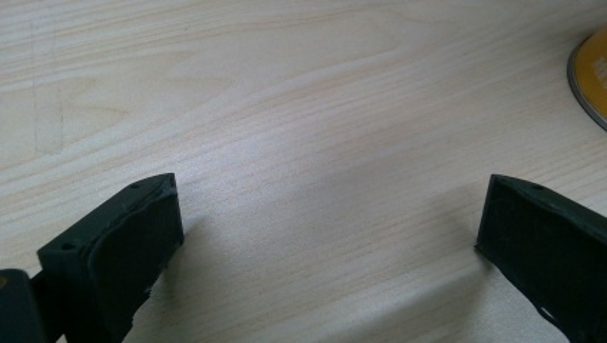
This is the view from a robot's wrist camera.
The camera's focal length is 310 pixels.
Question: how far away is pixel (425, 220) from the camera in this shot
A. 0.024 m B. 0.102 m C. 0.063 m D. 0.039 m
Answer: B. 0.102 m

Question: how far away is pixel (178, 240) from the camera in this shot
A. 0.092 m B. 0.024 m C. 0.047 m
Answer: A. 0.092 m

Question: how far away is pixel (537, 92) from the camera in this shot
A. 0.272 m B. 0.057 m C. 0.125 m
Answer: C. 0.125 m

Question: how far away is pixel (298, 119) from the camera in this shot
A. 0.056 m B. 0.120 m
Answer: B. 0.120 m

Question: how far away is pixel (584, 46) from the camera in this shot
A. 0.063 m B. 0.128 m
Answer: B. 0.128 m

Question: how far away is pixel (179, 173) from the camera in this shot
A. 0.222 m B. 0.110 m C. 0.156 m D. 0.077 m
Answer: B. 0.110 m

